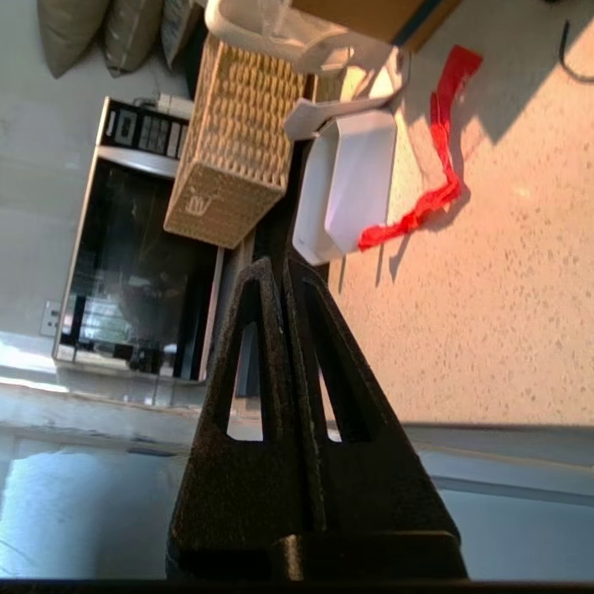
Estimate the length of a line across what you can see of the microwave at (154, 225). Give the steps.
Actual span ~ 50.4 cm
Edge pixels: (128, 372), (174, 116)
Span in pixels = sqrt((174 - 128)**2 + (372 - 116)**2) = 260 px
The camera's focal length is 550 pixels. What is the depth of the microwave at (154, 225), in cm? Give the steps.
Distance = focal length * actual span / span in pixels = 550 * 50.4 / 260 = 106.6 cm
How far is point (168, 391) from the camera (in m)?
0.966
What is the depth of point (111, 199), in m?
0.999
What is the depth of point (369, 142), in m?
0.540
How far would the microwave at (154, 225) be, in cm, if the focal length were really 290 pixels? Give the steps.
Distance = focal length * actual span / span in pixels = 290 * 50.4 / 260 = 56.2 cm
